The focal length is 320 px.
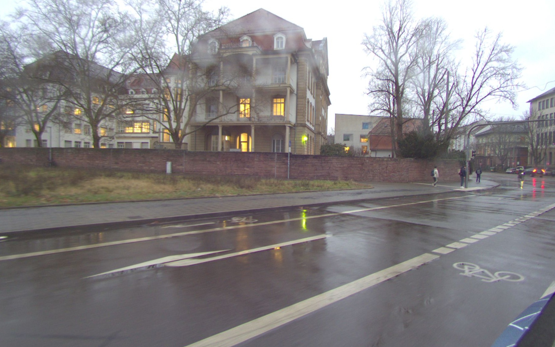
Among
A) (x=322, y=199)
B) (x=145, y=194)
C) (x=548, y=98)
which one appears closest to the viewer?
(x=145, y=194)

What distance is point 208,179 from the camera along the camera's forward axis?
68.1 ft

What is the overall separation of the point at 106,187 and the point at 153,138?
208ft

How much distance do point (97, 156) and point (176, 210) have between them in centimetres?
2984

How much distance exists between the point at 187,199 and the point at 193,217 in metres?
2.73

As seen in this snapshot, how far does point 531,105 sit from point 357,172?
7161 centimetres

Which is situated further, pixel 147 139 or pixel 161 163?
pixel 147 139

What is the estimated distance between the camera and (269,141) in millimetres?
41971

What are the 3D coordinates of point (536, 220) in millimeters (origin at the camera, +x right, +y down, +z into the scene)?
(7890, 1382, 9957)

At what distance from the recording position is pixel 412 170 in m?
31.2

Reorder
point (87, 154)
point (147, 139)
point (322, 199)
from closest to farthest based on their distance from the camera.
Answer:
point (322, 199) → point (87, 154) → point (147, 139)

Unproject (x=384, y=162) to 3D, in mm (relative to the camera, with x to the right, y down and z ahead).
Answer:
(10006, -1028, 29956)

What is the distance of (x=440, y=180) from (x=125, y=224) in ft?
107

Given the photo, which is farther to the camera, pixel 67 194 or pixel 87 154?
pixel 87 154

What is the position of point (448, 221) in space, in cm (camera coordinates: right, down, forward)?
(505, 135, 953)

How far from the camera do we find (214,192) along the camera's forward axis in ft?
44.9

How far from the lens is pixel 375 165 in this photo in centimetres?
2970

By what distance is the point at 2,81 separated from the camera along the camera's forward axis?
34.1 metres

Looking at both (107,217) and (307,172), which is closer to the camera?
(107,217)

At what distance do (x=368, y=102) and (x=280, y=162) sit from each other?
16.7 meters

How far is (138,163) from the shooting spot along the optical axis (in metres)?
32.2

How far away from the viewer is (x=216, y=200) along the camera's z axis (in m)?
12.0

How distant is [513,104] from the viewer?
30.3 meters
